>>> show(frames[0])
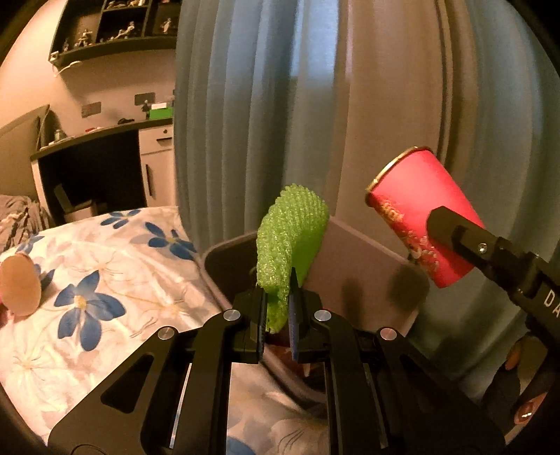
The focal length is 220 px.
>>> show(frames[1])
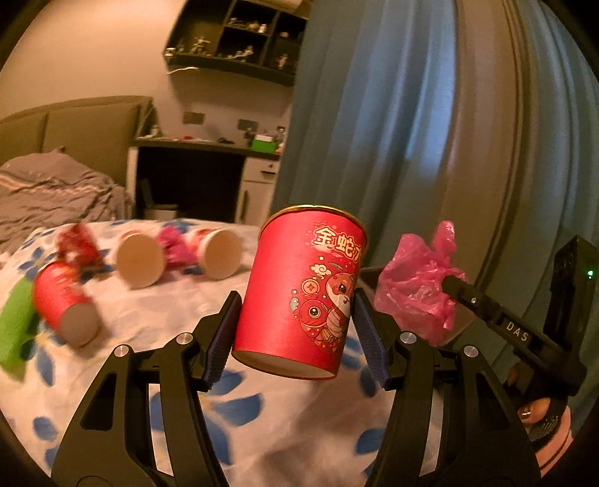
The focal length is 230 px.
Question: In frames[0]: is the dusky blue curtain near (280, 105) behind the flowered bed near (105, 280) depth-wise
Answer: Yes

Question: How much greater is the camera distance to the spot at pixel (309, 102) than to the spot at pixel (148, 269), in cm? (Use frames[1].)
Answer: My estimate is 84.1 cm.

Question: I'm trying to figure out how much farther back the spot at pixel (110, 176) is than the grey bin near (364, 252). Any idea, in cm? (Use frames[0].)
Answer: It's 72.4 cm farther away.

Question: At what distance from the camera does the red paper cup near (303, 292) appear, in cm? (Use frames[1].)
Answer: Estimated at 9.2 cm.

